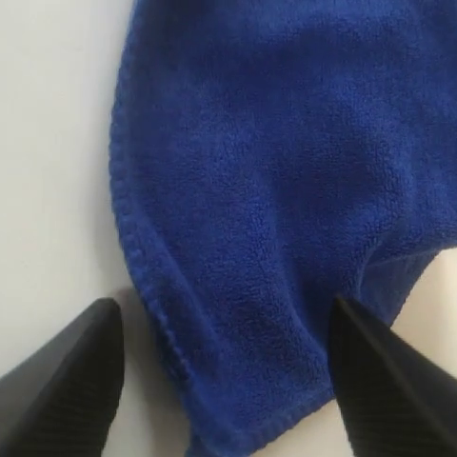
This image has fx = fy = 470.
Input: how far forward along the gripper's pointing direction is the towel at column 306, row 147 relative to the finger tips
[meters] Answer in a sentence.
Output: Projected onto the approach axis, the distance from the fingertips to the towel at column 306, row 147 comes to 0.049 meters.
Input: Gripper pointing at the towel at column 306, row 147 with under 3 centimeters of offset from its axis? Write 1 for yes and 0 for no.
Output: 0
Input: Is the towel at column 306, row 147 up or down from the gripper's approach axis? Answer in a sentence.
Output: To aim directly at the towel at column 306, row 147, the end effector must shift, in its own frame, up.
